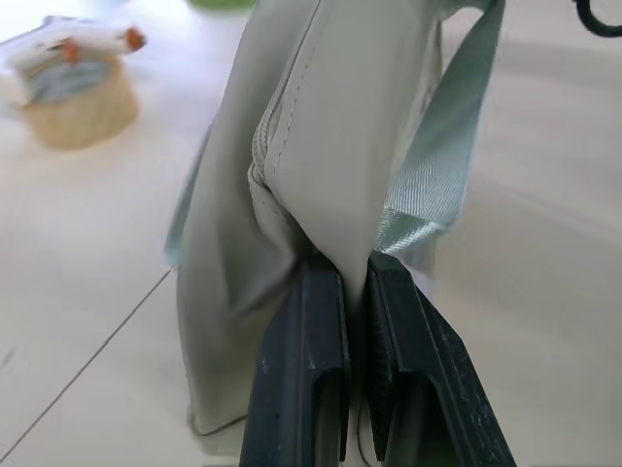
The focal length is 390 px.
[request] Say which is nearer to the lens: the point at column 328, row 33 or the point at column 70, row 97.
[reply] the point at column 328, row 33
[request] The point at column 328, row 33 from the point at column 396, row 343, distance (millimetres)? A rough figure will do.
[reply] about 68 millimetres
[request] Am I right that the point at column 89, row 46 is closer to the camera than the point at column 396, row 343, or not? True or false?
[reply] false
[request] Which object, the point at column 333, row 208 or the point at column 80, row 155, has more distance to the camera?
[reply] the point at column 80, row 155
